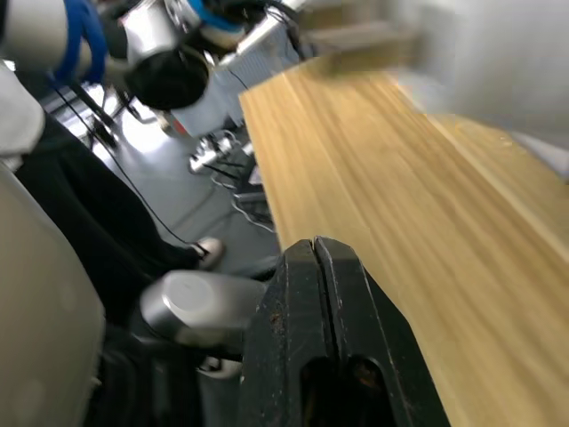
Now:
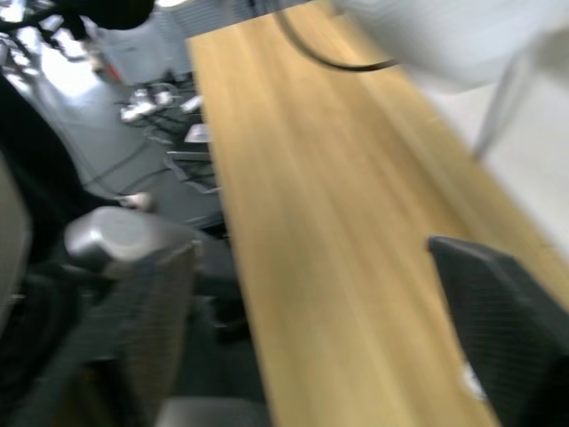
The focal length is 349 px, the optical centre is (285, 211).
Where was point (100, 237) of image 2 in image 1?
[170, 305]
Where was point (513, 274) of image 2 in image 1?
on the gripper
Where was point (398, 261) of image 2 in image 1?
[486, 317]
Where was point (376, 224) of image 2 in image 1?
[453, 274]
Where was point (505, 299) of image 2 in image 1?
on the gripper
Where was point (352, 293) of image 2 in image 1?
[434, 358]
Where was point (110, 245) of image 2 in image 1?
[180, 312]
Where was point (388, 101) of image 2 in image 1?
[450, 130]
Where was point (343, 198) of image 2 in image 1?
[412, 246]
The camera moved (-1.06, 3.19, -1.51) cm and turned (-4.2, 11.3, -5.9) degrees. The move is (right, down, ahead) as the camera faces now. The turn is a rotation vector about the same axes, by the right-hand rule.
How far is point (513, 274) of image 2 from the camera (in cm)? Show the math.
In image 1: it moves with the camera, so can't triangulate
Estimated depth: about 7.1 cm
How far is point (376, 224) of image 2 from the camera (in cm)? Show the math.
In image 1: (453, 274)
Lens distortion: small
Without the rotation = (453, 274) rotated by (4.2, -11.3, 5.9) degrees = (368, 257)
Parallax in y = 257 - 224 = 33 px
Pixels from centre = 257 - 211 = 46 px
Depth = (focal length * move down - pixels from centre * move ahead) / parallax = (349 * 3.19 - 46 * (-1.51)) / 33 = (1113.31 - (-69.46)) / 33 = 1182.77 / 33 = 35.8 cm
